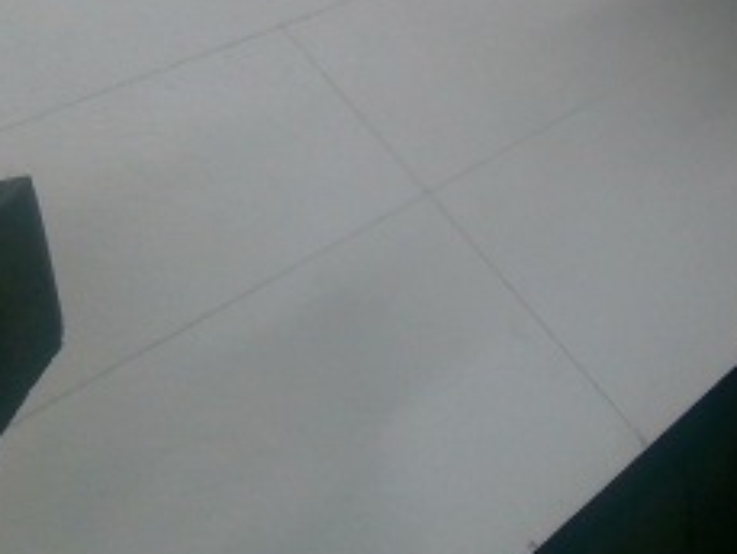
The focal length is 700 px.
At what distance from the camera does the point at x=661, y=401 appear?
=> 22.3 cm.
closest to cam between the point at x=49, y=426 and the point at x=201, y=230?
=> The point at x=49, y=426.
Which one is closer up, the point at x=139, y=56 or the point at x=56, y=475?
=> The point at x=56, y=475.
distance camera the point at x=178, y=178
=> 23.0 cm.
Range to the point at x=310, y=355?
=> 20.8 cm.
